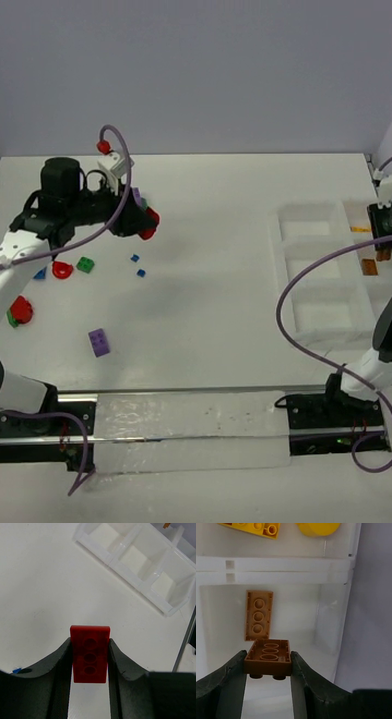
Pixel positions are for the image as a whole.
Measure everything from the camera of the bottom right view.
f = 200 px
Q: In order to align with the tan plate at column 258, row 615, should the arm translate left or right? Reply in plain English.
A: The tan plate at column 258, row 615 is positioned to the gripper's left.
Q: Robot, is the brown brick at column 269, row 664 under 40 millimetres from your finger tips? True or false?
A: true
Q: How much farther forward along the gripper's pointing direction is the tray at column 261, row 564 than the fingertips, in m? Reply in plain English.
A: Only counting the approach direction, the tray at column 261, row 564 is forward of the fingertip plane by 0.063 metres.
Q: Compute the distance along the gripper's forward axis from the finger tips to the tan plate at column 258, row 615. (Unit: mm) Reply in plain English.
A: For the fingertips to be even with the tan plate at column 258, row 615, the arm must advance 92 millimetres.
